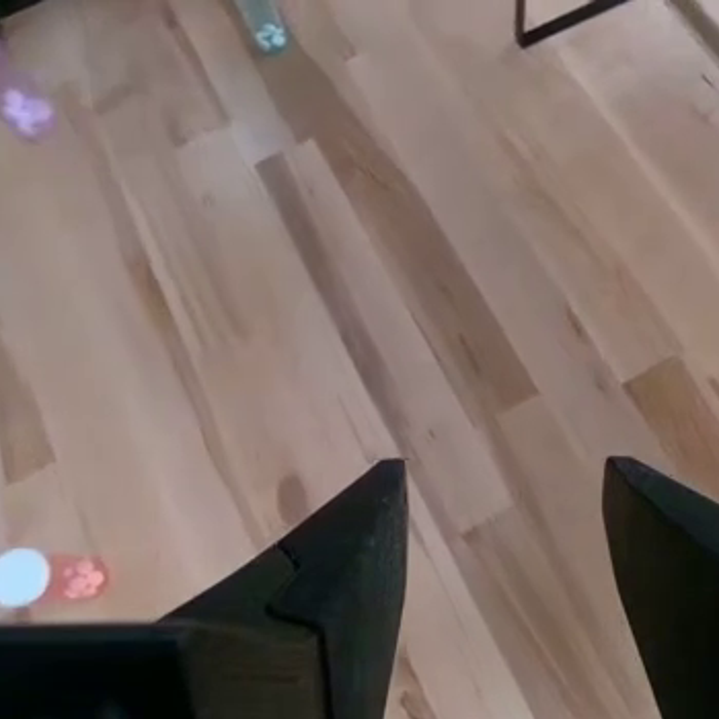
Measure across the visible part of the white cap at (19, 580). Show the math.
Actual span ≈ 2.6 cm
Edge pixels: (19, 549), (19, 607)
Span in pixels = 607 − 549 = 58 px
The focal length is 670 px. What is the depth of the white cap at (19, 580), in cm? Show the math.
Depth = focal length × actual span / span in pixels = 670 × 2.6 / 58 = 30.0 cm
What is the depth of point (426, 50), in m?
0.47
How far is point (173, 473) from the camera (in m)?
0.38
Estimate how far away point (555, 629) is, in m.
0.35
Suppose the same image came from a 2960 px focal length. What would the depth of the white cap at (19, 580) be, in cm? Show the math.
Depth = focal length × actual span / span in pixels = 2960 × 2.6 / 58 = 132.7 cm
